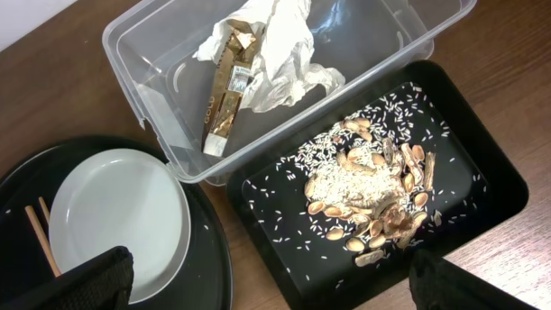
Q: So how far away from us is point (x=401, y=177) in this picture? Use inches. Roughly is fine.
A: 13 inches
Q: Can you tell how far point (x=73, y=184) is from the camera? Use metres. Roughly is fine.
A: 0.36 metres
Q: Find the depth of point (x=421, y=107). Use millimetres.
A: 349 millimetres
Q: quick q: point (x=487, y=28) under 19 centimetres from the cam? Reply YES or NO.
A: NO
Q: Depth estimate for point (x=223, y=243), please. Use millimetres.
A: 336 millimetres
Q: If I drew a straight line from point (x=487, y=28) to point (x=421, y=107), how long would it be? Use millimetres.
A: 127 millimetres
